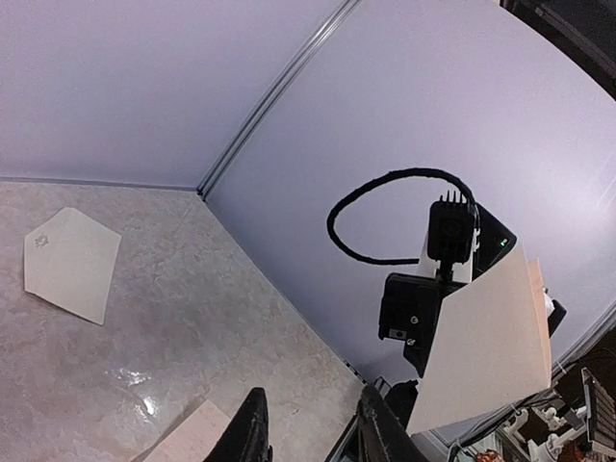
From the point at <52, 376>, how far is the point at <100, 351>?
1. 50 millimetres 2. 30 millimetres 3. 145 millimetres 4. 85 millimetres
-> 4.
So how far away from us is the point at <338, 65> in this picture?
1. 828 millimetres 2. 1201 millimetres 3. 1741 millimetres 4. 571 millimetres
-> 1.
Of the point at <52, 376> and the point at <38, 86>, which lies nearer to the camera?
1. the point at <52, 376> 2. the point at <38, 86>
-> 1.
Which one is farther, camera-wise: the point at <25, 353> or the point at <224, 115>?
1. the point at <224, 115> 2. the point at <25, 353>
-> 1.
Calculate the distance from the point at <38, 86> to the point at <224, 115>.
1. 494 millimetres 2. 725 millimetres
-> 1.
